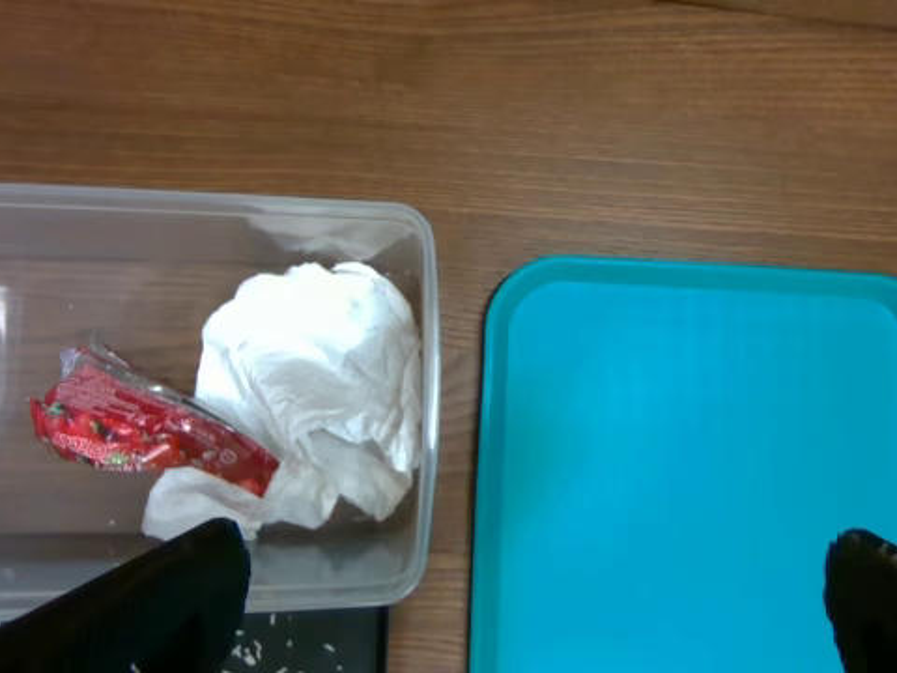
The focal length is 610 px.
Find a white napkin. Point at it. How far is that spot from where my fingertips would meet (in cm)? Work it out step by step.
Where the fingertips would meet: pixel (534, 554), depth ≈ 9.5 cm
White napkin: pixel (311, 346), depth ≈ 34.6 cm
Forward = object depth − fingertip depth = 34.6 − 9.5 = 25.1 cm
Right of the fingertips ≈ -13.0 cm
Down from the fingertips ≈ -3.0 cm
Straight-line distance = √(forward² + right² + down²) = √(25.1² + (-13.0)² + (-3.0)²) = 28.4 cm
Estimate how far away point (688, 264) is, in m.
0.395
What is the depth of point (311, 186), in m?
0.383
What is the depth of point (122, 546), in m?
0.343
